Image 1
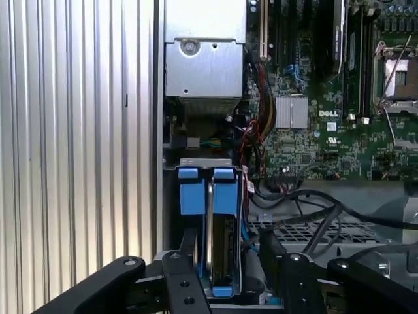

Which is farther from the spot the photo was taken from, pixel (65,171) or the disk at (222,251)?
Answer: pixel (65,171)
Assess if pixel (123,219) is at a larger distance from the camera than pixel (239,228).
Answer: Yes.
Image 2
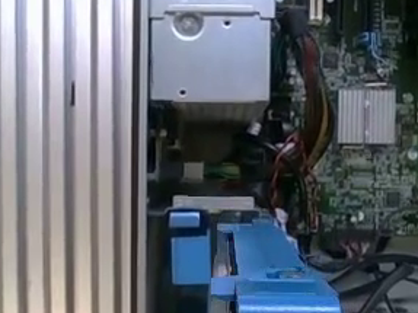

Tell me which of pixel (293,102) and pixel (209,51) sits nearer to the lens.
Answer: pixel (209,51)
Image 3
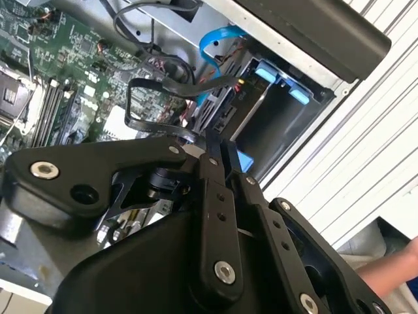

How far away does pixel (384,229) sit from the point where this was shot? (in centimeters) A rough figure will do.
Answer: 73
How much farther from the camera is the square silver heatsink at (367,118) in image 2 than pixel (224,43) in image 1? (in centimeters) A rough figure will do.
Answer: 24
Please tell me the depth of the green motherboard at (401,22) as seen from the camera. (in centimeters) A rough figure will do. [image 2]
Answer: 45
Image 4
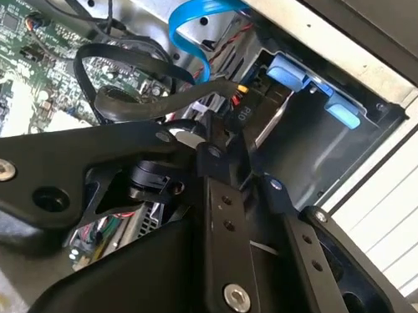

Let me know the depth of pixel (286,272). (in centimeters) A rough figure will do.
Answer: 9
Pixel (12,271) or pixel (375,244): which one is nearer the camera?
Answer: pixel (12,271)
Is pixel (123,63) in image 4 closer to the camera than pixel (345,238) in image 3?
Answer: Yes.
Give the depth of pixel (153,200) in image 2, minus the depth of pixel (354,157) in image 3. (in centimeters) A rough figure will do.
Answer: -7
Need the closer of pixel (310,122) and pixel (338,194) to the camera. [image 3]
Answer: pixel (310,122)
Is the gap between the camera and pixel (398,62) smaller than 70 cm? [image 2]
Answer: Yes.
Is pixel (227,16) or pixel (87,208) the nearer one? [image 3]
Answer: pixel (87,208)
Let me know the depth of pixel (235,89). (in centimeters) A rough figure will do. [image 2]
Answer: 31
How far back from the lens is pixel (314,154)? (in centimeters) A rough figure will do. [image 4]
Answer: 20
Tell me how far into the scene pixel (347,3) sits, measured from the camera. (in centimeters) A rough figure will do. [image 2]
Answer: 45
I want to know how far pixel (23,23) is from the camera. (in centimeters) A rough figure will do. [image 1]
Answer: 36
